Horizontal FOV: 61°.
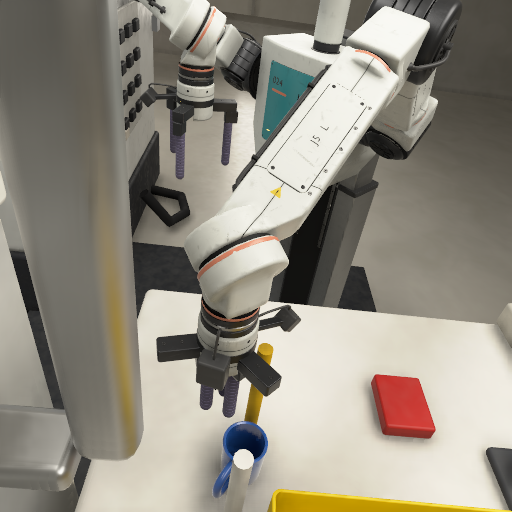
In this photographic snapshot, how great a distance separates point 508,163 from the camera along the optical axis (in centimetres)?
399.7

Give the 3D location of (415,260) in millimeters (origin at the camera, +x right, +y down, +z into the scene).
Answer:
(948, 27, 2569)

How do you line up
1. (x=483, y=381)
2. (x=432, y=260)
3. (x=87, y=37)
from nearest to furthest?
(x=87, y=37), (x=483, y=381), (x=432, y=260)

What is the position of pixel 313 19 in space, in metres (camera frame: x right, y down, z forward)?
(0.679, -2.792, 5.103)

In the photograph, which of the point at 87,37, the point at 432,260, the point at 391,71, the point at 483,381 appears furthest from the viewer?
the point at 432,260

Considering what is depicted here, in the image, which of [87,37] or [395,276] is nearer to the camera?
[87,37]

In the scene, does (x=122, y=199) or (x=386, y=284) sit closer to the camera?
(x=122, y=199)

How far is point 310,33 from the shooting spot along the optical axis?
5.39 m

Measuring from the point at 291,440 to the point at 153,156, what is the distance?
235.5cm

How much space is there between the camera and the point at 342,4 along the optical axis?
0.92m

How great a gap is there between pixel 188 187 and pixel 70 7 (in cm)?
283.2

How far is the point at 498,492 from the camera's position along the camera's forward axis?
2.067 feet

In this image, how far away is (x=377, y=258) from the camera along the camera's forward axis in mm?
2537

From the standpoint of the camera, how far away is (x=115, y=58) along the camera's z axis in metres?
0.17

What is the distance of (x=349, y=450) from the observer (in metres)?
0.65

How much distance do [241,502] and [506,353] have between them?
0.63 metres

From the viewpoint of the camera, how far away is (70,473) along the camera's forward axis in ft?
1.08

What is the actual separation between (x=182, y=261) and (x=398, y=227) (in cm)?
146.0

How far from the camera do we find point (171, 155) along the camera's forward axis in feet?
10.73

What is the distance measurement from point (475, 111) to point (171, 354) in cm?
578.1

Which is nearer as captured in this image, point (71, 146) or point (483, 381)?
point (71, 146)

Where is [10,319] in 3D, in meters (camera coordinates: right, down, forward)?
(-0.306, 0.079, 0.538)

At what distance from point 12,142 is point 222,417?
0.58m
